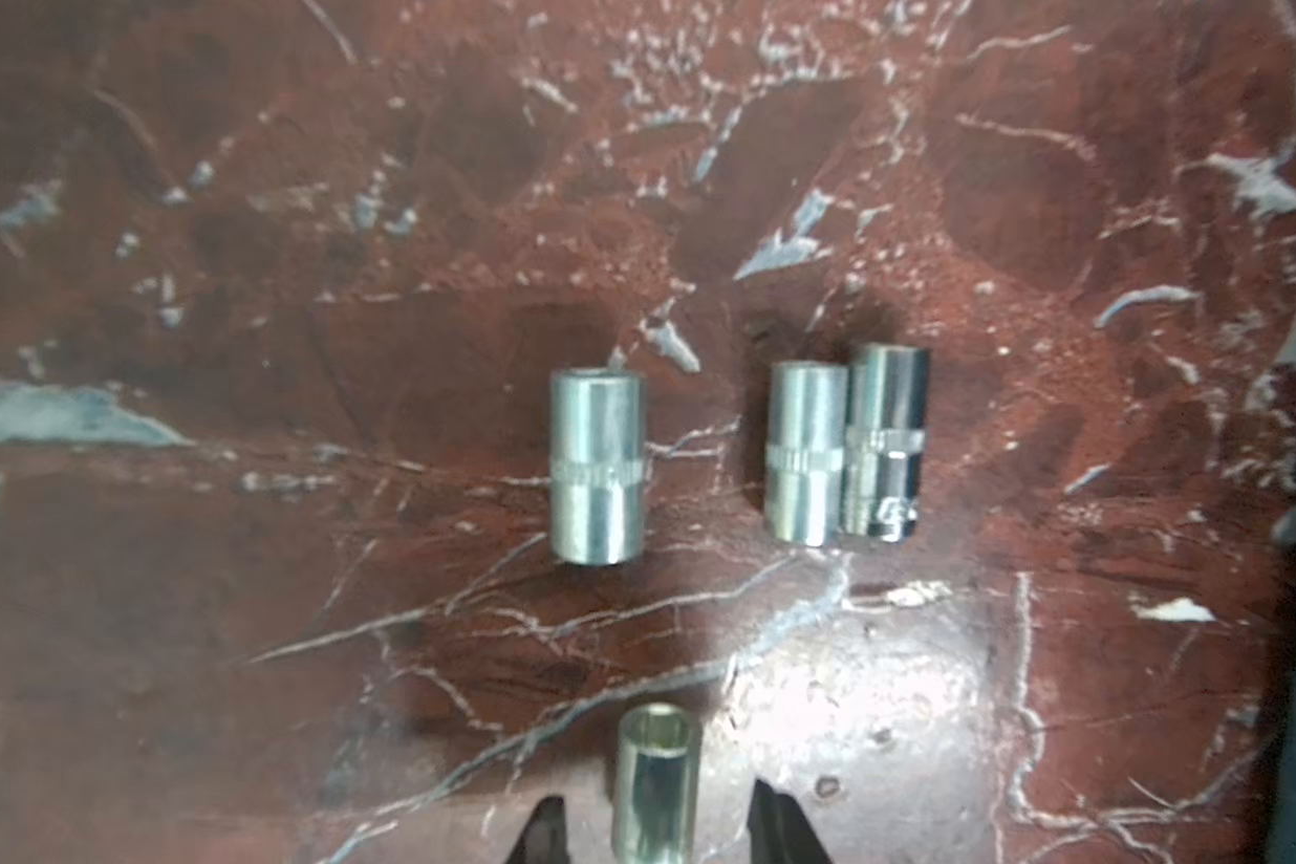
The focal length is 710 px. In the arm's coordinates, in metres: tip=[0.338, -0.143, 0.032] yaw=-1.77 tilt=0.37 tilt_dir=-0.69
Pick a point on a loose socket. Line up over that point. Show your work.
Loose socket: at (655, 806)
Spot straight below the gripper: (657, 795)
Gap right in the picture ≈ -0.001 m
Gap up in the picture ≈ -0.002 m
Picture right, in the arm's axes = (cos(yaw), sin(yaw)) = (cos(-1.77), sin(-1.77)) = (-0.198, -0.980)
Picture up, in the arm's axes = (-sin(yaw), cos(yaw)) = (0.980, -0.198)
Move = gap right × picture right + gap up × picture up = -0.001 × (-0.198, -0.980) + (-0.002) × (0.980, -0.198) = (-0.002, 0.001) m
Target = tip + move = (0.338, -0.143) + (-0.002, 0.001) = (0.336, -0.142) m
Distance to move = √((-0.002)² + 0.001²) = 0.002 m
Lined up before moving (within 0.02 m)? 0.002 < 0.02, so yes
